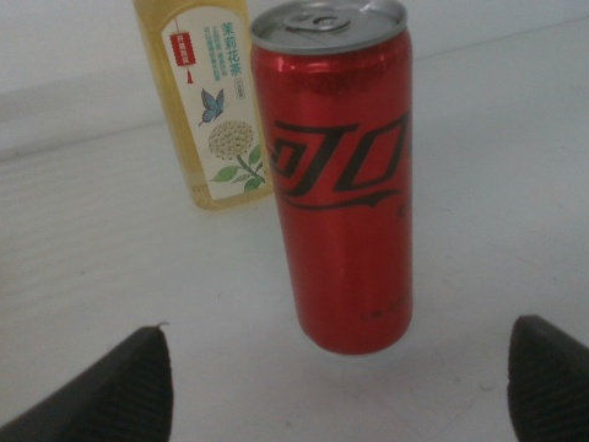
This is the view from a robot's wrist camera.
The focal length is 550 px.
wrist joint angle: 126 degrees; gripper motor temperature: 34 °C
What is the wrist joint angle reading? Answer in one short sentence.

The wrist joint angle is 126 degrees.

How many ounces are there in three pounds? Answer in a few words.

48 ounces

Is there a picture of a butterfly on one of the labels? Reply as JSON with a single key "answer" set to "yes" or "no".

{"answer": "yes"}

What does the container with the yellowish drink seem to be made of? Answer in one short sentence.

It seems to be made of clear plastic.

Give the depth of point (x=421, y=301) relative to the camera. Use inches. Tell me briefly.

Depth: 10.9 inches.

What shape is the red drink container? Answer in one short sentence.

It is a tall, slim cylinder.

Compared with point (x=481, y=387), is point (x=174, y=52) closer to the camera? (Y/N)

N.

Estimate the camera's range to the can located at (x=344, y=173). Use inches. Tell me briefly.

Depth: 7.6 inches.

